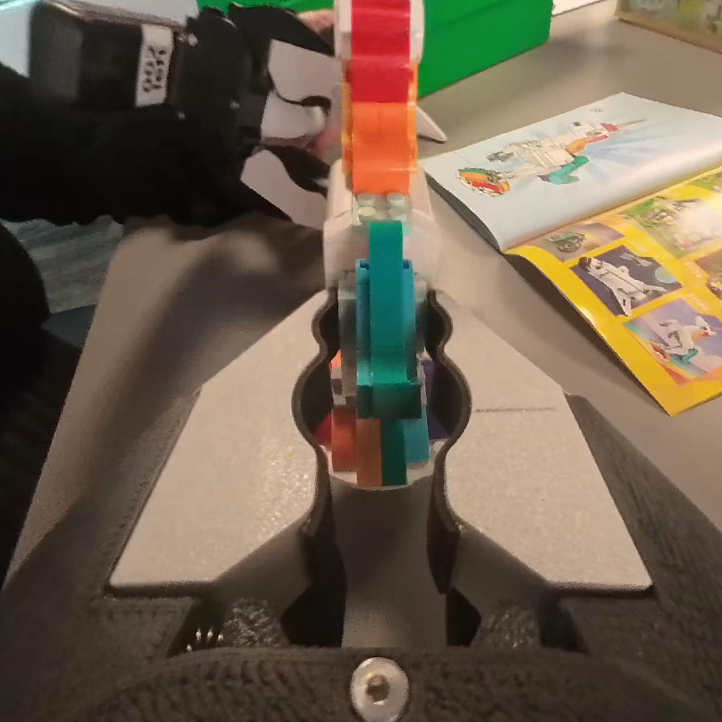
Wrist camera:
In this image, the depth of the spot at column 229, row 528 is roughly 7.3 cm.
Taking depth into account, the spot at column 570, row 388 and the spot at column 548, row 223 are 11.3 cm apart.
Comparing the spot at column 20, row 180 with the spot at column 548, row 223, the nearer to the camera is the spot at column 548, row 223.
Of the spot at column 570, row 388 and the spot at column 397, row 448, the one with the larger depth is the spot at column 570, row 388.
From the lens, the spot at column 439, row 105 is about 42.2 cm away.
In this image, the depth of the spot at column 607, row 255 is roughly 22.8 cm.
